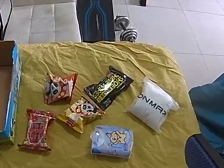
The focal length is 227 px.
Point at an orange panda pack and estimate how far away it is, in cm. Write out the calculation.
Position in the image: (60, 88)
Opposite edges: (45, 88), (73, 89)
Size in pixels = sqrt((73 - 45)^2 + (89 - 88)^2) = 28 px
Real size: about 7.7 cm
Distance from the camera = focal length * real size / size in pixels = 227 * 7.7 / 28 = 62.4 cm
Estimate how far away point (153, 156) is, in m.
0.51
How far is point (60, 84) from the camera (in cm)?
59.8
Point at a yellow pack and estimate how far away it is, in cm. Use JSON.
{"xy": [80, 113], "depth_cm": 56.4}
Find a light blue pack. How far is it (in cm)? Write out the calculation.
Position in the image: (112, 141)
Opposite edges: (90, 138), (132, 144)
Size in pixels = sqrt((132 - 90)^2 + (144 - 138)^2) = 42 px
Real size: about 10.2 cm
Distance from the camera = focal length * real size / size in pixels = 227 * 10.2 / 42 = 55.1 cm
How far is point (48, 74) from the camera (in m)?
0.63
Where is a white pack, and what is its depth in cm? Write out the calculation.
Position in the image: (153, 107)
Opposite edges: (141, 120), (164, 90)
Size in pixels = sqrt((164 - 141)^2 + (120 - 90)^2) = 38 px
Real size: about 9.9 cm
Distance from the camera = focal length * real size / size in pixels = 227 * 9.9 / 38 = 59.1 cm
